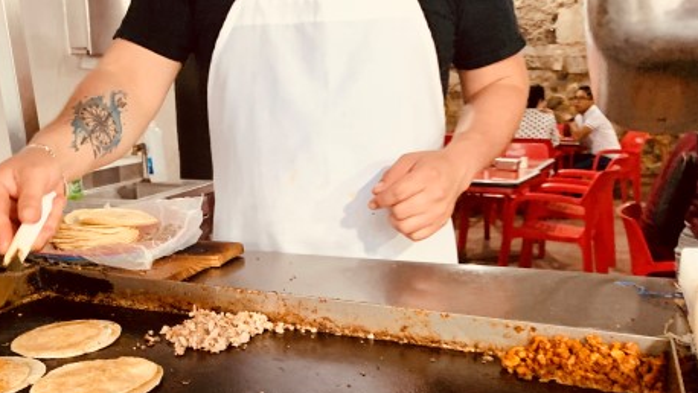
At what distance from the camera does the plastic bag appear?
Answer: 1.25m.
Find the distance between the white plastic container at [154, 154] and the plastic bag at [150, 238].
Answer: 1.24m.
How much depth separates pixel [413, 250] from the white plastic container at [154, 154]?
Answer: 1.12m.
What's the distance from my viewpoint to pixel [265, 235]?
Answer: 1.37m.
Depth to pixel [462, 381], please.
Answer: 0.95m.
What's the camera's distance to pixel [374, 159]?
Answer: 1.30m.
